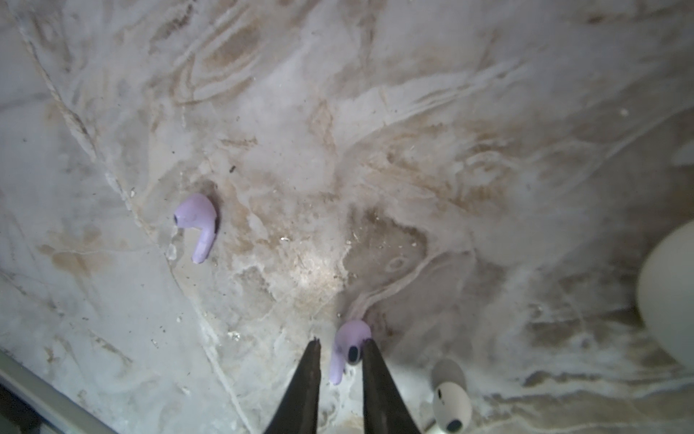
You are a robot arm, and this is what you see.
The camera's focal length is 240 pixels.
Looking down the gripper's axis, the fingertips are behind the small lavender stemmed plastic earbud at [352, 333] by 0.4 in.
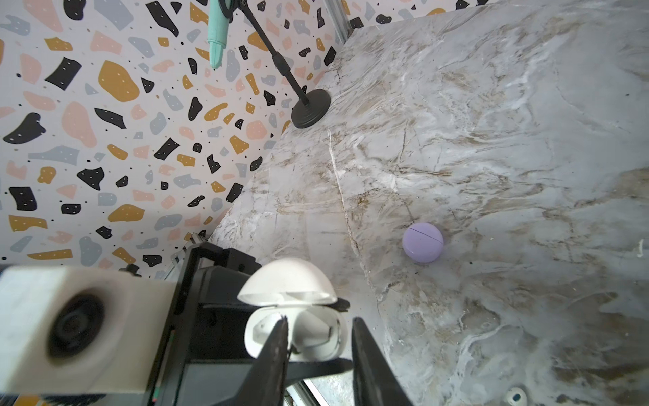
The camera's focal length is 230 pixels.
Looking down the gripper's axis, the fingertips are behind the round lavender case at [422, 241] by 6.9 in.
